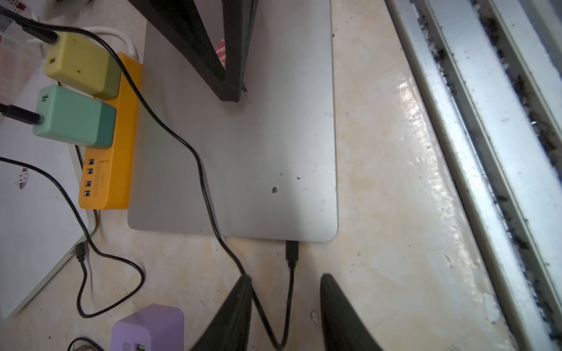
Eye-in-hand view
How far apart are the jaw tips and the orange power strip?
A. 0.21 m
B. 0.12 m
A
How far apart are the jaw tips and the green adapter at (x=77, y=120)?
A. 0.73 m
B. 0.40 m
C. 0.12 m
D. 0.22 m
D
